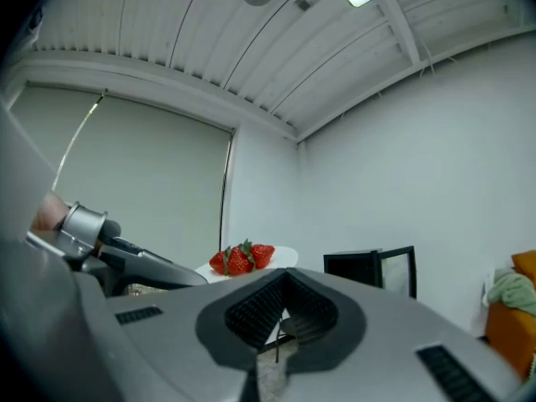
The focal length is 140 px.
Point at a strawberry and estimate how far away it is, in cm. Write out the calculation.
Position in the image: (240, 263)
Endpoints: (227, 260), (251, 255)
Size in pixels = sqrt((251 - 227)^2 + (260 - 255)^2) = 25 px
Real size: about 3.2 cm
Depth = focal length * real size / size in pixels = 140 * 3.2 / 25 = 17.9 cm
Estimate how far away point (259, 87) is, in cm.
143.4
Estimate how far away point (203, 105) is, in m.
1.261
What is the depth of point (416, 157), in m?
1.021
